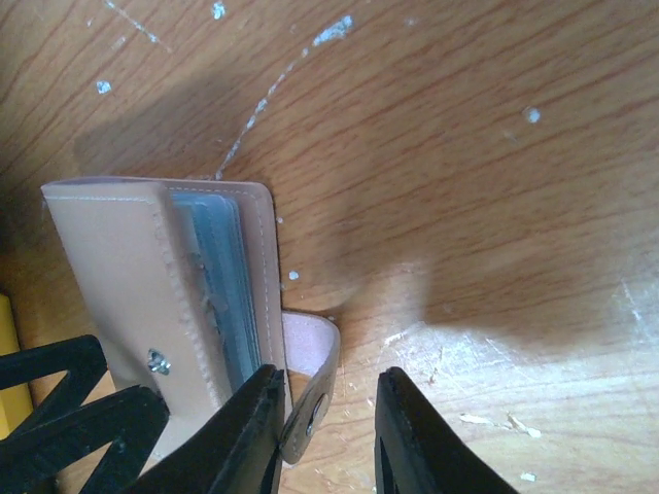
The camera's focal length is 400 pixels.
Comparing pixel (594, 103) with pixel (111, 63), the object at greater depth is pixel (111, 63).
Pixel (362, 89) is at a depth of 3.7 inches.
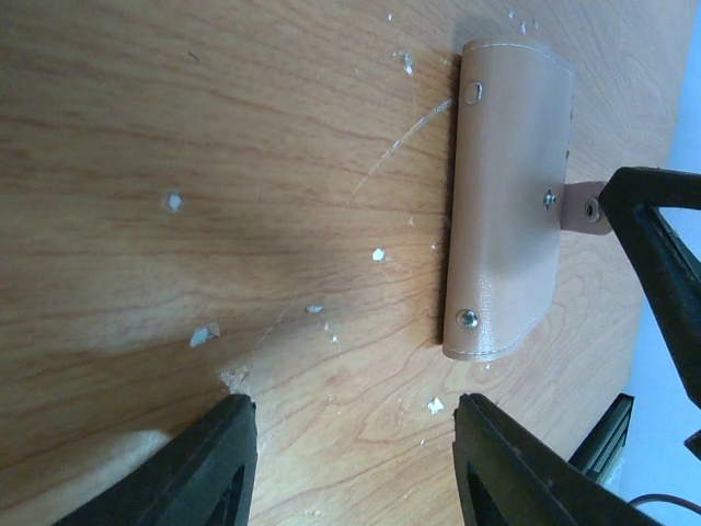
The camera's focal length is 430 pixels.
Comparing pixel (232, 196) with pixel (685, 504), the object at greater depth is pixel (685, 504).
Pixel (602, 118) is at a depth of 11.1 inches.
